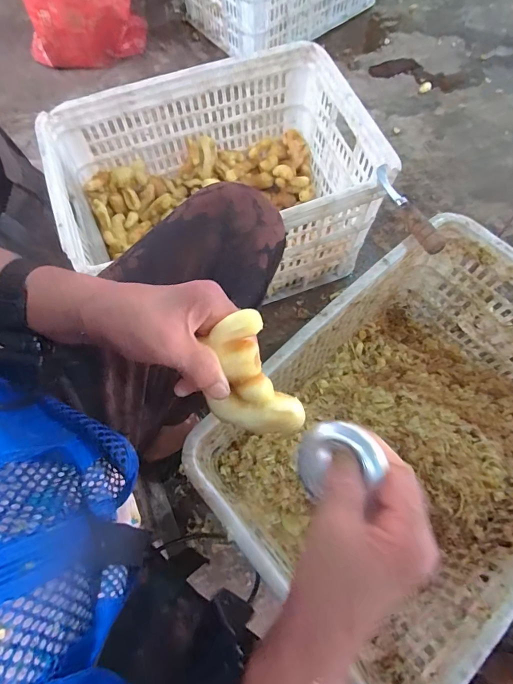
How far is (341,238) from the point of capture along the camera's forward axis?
0.684m

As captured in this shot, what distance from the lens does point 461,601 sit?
0.424 meters

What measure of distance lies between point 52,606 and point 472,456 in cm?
56.9

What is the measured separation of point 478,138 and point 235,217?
91.2 cm

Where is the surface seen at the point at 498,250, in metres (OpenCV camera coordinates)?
(0.337, -0.128, 0.518)

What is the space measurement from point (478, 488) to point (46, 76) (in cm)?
138.4

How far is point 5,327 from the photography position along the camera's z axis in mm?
298

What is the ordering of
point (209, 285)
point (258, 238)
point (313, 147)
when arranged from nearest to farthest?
point (209, 285) → point (258, 238) → point (313, 147)

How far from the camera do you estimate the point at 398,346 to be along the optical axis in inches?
28.38

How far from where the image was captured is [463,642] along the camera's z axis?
1.215 feet

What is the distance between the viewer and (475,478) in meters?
0.548

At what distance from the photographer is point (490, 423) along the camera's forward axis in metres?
0.598

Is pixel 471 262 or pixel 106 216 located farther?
pixel 106 216

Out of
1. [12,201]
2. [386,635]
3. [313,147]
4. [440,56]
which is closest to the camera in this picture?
[386,635]

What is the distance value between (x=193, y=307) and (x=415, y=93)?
107.9 cm

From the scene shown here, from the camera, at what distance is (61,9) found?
0.915 metres

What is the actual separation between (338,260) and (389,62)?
2.371ft

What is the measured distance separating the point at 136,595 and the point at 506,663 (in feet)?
1.778

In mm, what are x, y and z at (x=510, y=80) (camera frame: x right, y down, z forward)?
(689, -711, 1012)

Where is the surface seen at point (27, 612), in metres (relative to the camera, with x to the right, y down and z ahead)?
(-0.127, 0.150, 0.206)

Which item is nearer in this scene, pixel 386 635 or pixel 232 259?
pixel 232 259

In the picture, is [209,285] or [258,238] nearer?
[209,285]

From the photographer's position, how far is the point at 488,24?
1068 millimetres
